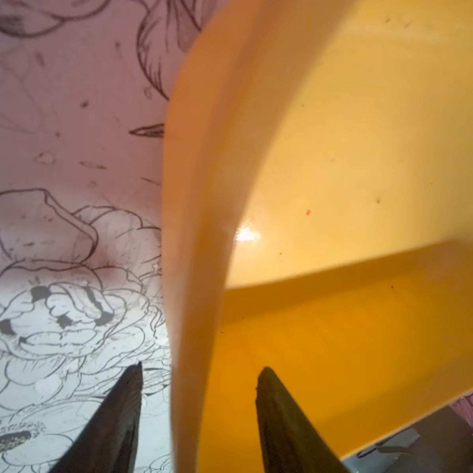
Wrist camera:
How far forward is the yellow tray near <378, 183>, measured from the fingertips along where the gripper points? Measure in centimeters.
6.4 centimeters.

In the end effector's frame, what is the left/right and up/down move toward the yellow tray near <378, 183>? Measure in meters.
0.086 meters to the right and 0.050 meters up.

